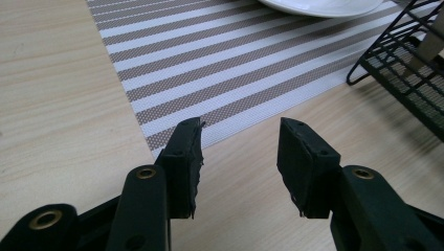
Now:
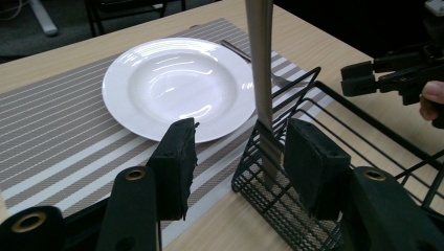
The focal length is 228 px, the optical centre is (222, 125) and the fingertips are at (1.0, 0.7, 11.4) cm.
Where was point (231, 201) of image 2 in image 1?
[346, 92]
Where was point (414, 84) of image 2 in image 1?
out of view
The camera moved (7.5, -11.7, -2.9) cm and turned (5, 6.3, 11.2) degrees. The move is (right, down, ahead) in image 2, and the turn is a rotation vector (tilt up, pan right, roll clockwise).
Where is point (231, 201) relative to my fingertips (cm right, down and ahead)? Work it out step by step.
Same point in image 1: (346, 92)
Lens distortion: small
Without the rotation = (346, 92) rotated by (-5, -6.3, -11.2) degrees = (308, 94)
Disparity in y = 94 - 201 = -107 px
Pixels from centre = 94 - 125 = -31 px
Depth = (focal length * move down - pixels from centre * move ahead) / disparity = (228 * (-11.7) - (-31) * (-2.9)) / (-107) = (-2667.6 - 89.9) / (-107) = -2757.5 / (-107) = 25.8 cm
Right of the camera = (x - centre x) * depth / focal length = (231 - 222) * 25.8 / 228 = 1.0 cm
Down from the camera = (y - centre y) * depth / focal length = (201 - 125) * 25.8 / 228 = 8.6 cm
Offset = (right, down, depth) - fingertips = (1.0, 8.6, 25.8) - (1.0, 0.7, 11.4) = (0.0, 7.9, 14.4) cm
Between the fingers? no
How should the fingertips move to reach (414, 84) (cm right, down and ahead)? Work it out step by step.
Same point in image 1: out of view, so can't triangulate
Depth: about 26.3 cm
Right of the camera: about 22.4 cm
Down from the camera: about -4.9 cm
Offset = (right, down, depth) - fingertips = (22.4, -4.9, 26.3) - (1.0, 0.7, 11.4) = (21.4, -5.6, 14.9) cm
Between the fingers? no
